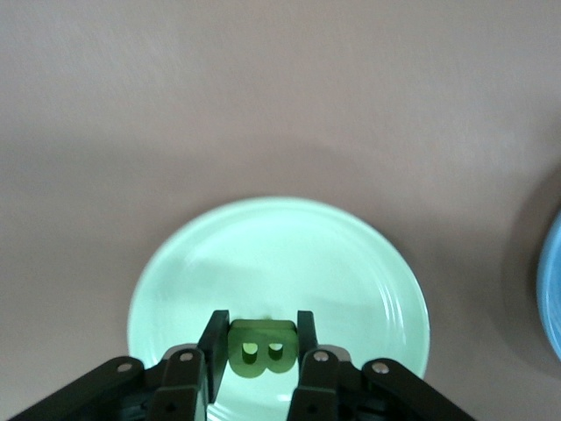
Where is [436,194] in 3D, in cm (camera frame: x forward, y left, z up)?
(23.0, -10.4, 1.4)

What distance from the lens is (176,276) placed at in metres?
0.230

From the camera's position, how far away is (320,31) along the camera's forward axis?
0.211 metres

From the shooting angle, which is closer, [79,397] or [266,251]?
[79,397]

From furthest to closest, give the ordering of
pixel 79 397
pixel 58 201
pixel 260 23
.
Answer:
pixel 58 201
pixel 260 23
pixel 79 397

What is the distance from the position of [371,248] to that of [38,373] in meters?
0.266

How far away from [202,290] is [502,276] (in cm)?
21.4

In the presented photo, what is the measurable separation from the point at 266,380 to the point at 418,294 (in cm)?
13.0

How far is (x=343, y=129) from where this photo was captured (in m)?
0.222

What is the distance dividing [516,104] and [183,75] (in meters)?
0.216

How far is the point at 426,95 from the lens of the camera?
0.218 m

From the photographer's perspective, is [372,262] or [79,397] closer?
[79,397]

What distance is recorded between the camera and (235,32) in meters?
0.211

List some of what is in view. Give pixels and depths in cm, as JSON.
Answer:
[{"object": "green plate", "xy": [351, 264], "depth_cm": 23.3}]

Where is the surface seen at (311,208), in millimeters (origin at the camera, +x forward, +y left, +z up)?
(203, -17, 4)

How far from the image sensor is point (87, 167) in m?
0.228

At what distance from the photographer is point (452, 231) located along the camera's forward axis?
0.234m

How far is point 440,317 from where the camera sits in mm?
246
